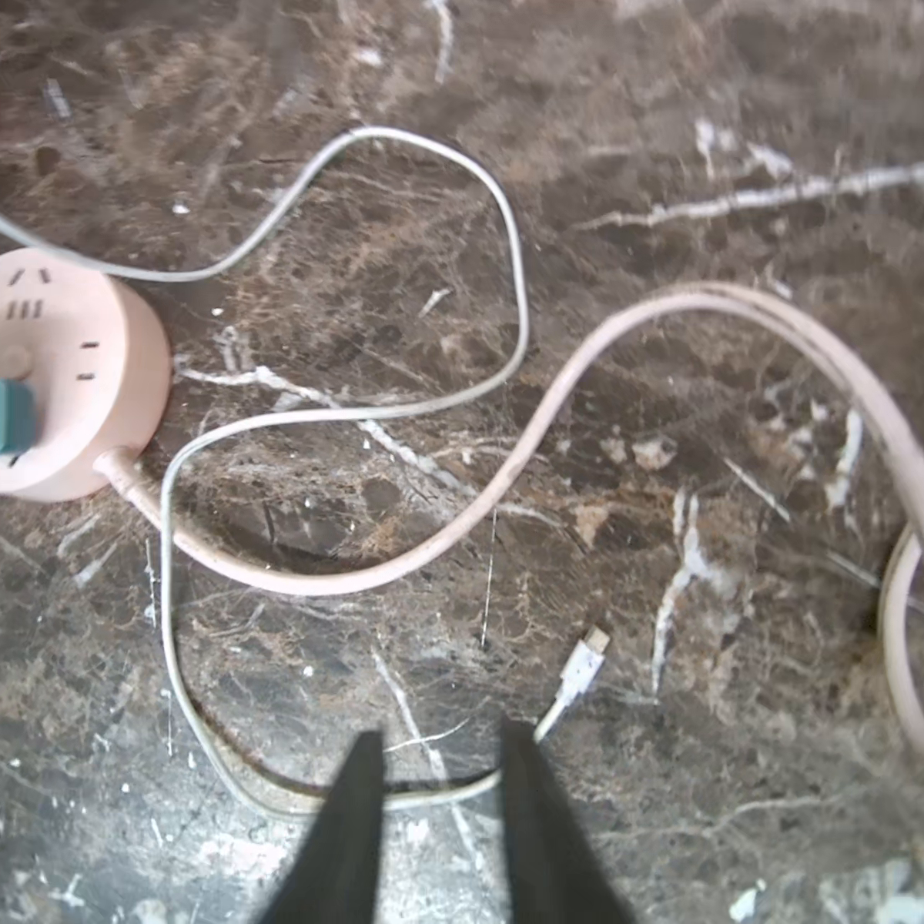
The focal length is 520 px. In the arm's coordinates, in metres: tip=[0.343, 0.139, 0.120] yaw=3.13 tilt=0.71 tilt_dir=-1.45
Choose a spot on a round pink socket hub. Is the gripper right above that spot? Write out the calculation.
Round pink socket hub: pixel (41, 322)
Spot straight below the gripper: (477, 671)
Error right in the image: about -0.180 m
Error up in the image: about 0.129 m
Image right, in the arm's axes = (cos(yaw), sin(yaw)) = (cos(3.13), sin(3.13)) = (-1.000, 0.012)
Image up, in the arm's axes = (-sin(yaw), cos(yaw)) = (-0.012, -1.000)
Move = error right * image right + error up * image up = -0.180 * (-1.000, 0.012) + 0.129 * (-0.012, -1.000) = (0.178, -0.131) m
Target = tip + move = (0.343, 0.139) + (0.178, -0.131) = (0.521, 0.008) m
Distance to move = sqrt(0.178^2 + (-0.131)^2) = 0.221 m
Lined up (within 0.02 m)? 0.221 >= 0.02, so no
